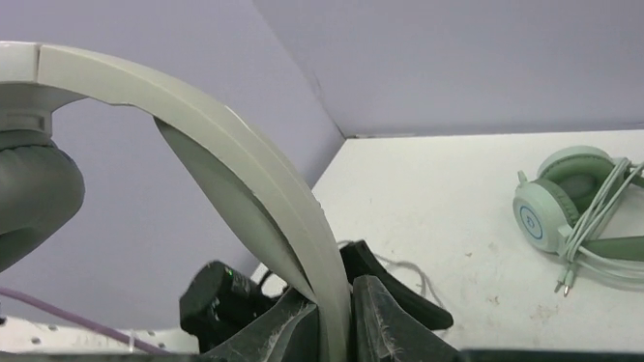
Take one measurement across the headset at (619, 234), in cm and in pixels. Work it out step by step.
Physical span ≈ 16.8 cm
Opposite edges: (610, 156), (625, 284)
Span in the image = √((625 − 610)² + (284 − 156)²) = 129 px
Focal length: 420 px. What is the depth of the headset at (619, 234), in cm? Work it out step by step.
Depth = focal length × physical span ÷ span in the image = 420 × 16.8 ÷ 129 = 54.7 cm
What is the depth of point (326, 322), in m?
0.110
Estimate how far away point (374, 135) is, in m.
1.035
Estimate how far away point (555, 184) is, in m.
0.550
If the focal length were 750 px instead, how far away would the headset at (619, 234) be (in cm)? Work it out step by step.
Depth = focal length × physical span ÷ span in the image = 750 × 16.8 ÷ 129 = 97.7 cm
